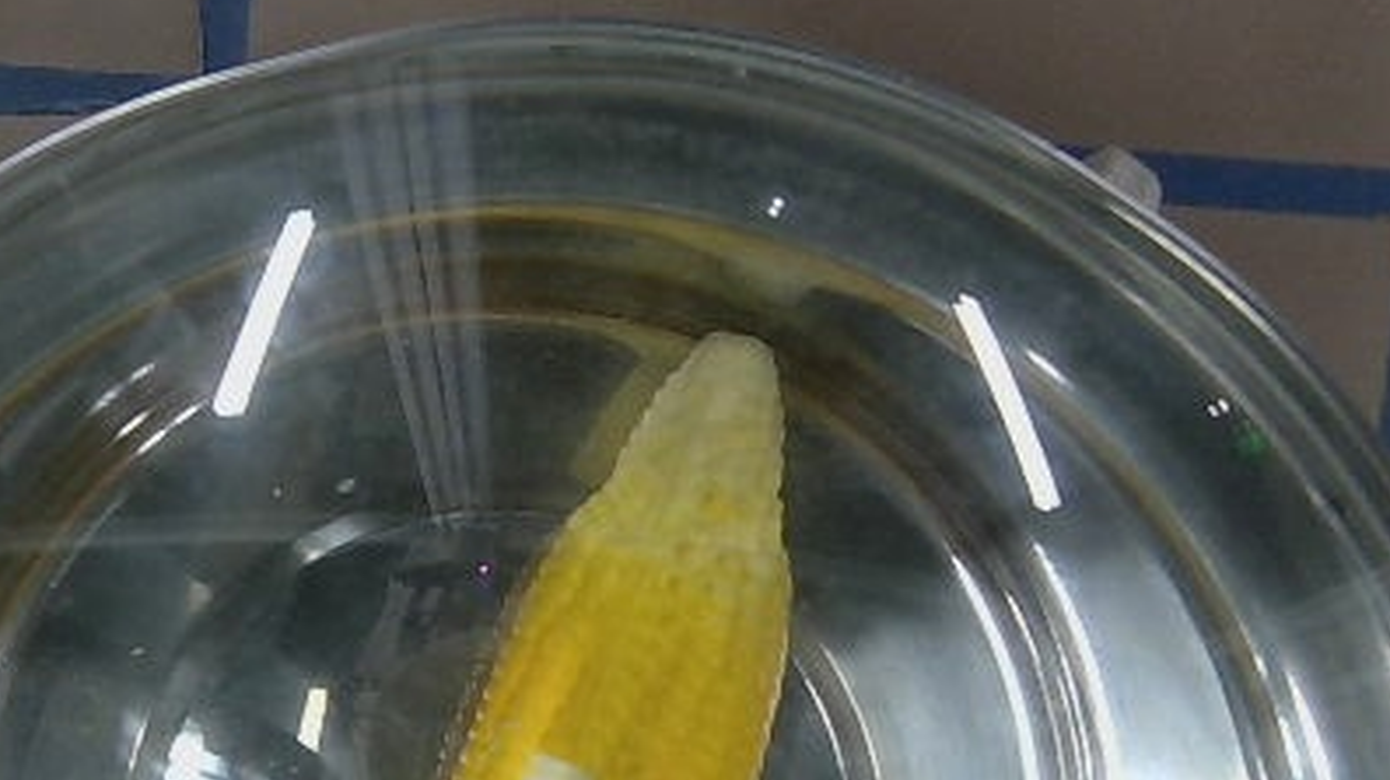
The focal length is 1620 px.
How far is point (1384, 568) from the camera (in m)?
0.198
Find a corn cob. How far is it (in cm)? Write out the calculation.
Location: (624, 704)
Endpoints: (529, 582), (786, 635)
Size in pixels = sqrt((786 - 529)**2 + (635 - 582)**2) = 262 px
Actual size ~ 4.0 cm
Depth = focal length * actual size / size in pixels = 1620 * 4.0 / 262 = 24.7 cm
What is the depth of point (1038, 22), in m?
0.315
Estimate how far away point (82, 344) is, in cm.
21.2
